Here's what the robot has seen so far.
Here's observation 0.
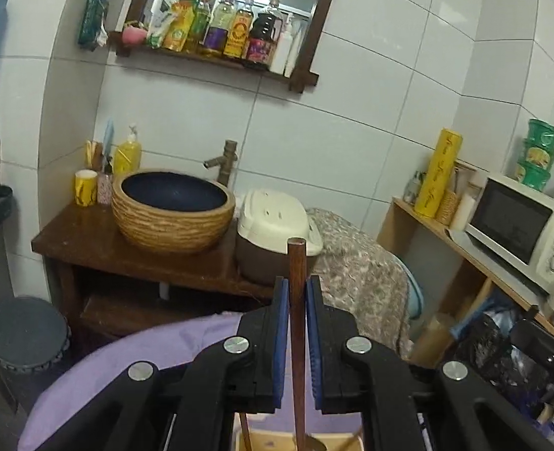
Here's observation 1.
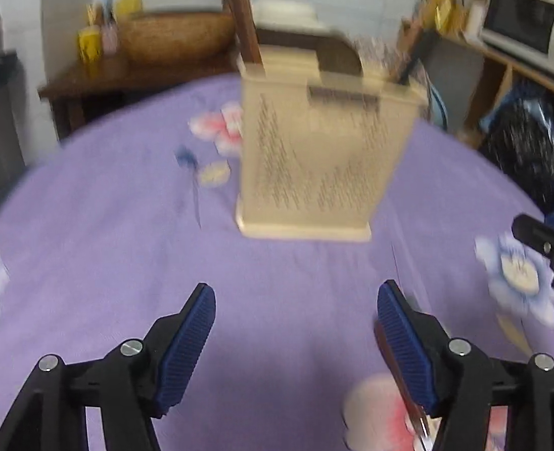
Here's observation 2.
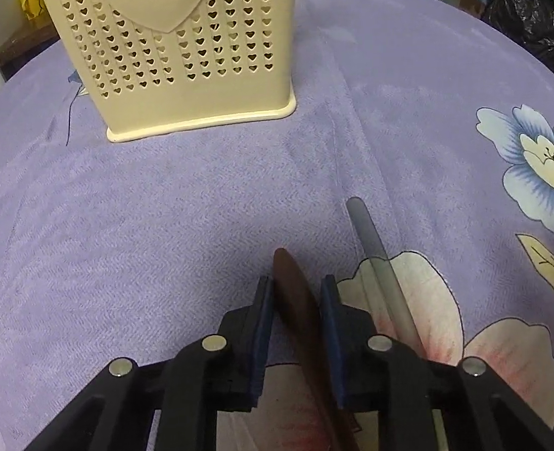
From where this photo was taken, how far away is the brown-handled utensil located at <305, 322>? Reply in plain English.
Relative to the camera, the brown-handled utensil located at <305, 322> sits at a depth of 11.5 cm.
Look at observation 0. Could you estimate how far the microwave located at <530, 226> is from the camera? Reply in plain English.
The microwave located at <530, 226> appears at a camera distance of 70.7 cm.
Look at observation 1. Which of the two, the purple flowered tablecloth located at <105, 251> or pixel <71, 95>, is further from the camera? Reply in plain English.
Comparing pixel <71, 95> and the purple flowered tablecloth located at <105, 251>, the more distant object is pixel <71, 95>.
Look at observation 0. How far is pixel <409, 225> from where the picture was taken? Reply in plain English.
The camera sees pixel <409, 225> at a depth of 138.1 cm.
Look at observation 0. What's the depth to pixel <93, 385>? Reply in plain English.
Relative to the camera, pixel <93, 385> sits at a depth of 39.4 cm.
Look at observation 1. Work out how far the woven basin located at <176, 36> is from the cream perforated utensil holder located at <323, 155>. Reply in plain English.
The distance from the woven basin located at <176, 36> to the cream perforated utensil holder located at <323, 155> is 65.7 cm.
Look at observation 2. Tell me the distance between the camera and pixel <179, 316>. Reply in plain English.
The photo places pixel <179, 316> at a depth of 12.7 cm.
